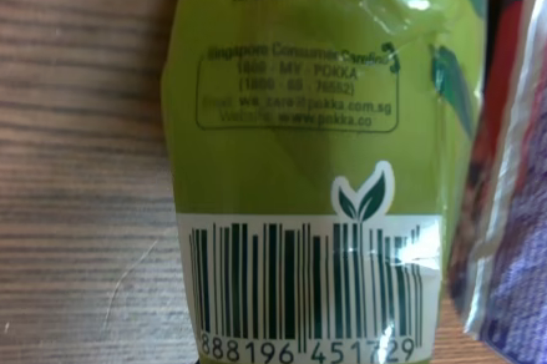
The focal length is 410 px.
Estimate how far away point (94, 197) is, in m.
0.12
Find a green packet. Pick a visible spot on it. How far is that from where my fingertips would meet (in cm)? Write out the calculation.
Where the fingertips would meet: at (292, 349), depth ≈ 9.5 cm
Green packet: at (322, 80), depth ≈ 6.9 cm
Ahead = object depth - fingertip depth = 6.9 - 9.5 = -2.6 cm
Right of the fingertips ≈ 0.5 cm
Down from the fingertips ≈ -5.5 cm
Straight-line distance = √(ahead² + right² + down²) = √((-2.6)² + 0.5² + (-5.5)²) = 6.1 cm
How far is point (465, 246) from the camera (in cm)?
11.3
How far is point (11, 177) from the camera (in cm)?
11.4
